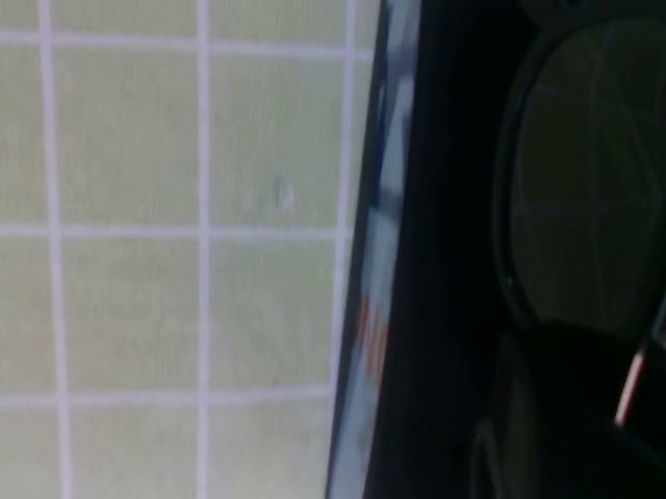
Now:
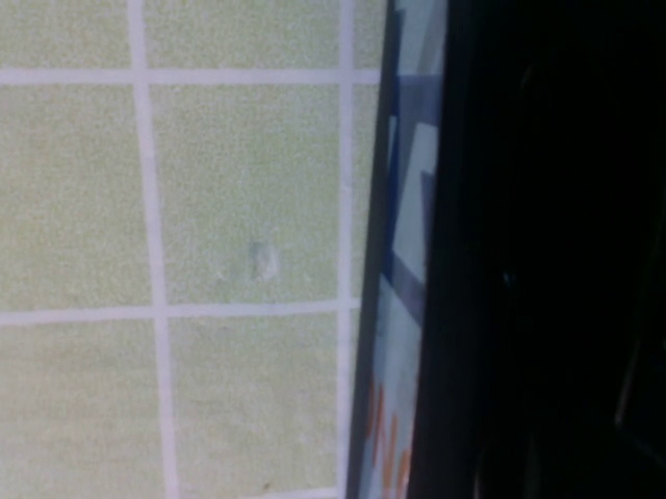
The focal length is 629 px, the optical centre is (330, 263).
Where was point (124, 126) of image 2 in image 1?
[186, 86]
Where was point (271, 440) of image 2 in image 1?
[284, 343]
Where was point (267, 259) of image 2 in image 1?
[288, 194]
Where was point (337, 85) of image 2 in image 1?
[345, 62]
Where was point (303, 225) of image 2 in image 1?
[316, 168]
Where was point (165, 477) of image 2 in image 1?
[200, 370]
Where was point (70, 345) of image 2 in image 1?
[133, 255]
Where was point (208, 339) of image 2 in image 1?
[239, 256]
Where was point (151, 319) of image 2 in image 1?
[197, 238]
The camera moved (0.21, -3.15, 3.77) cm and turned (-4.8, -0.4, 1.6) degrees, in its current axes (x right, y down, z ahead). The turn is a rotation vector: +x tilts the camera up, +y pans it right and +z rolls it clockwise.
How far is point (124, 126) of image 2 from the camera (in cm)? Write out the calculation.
Match in image 1: (186, 86)
Lens distortion: small
With the camera's turn undone = (186, 86) rotated by (4.8, 0.4, -1.6) degrees = (181, 32)
Shift in y = 32 - 126 = -94 px
Pixels from centre = 32 - 263 = -231 px
Depth = (focal length · move down - pixels from centre · move ahead) / shift = (629 · (-3.15) - (-231) · 3.77) / (-94) = (-1981.35 - (-870.87)) / (-94) = -1110.48 / (-94) = 11.8 cm
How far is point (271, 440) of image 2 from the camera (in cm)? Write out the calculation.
Match in image 1: (284, 343)
Lens distortion: small
With the camera's turn undone = (284, 343) rotated by (4.8, 0.4, -1.6) degrees = (290, 291)
Shift in y = 291 - 440 = -149 px
Pixels from centre = 291 - 263 = 28 px
Depth = (focal length · move down - pixels from centre · move ahead) / shift = (629 · (-3.15) - 28 · 3.77) / (-149) = (-1981.35 - 105.56) / (-149) = -2086.91 / (-149) = 14.0 cm
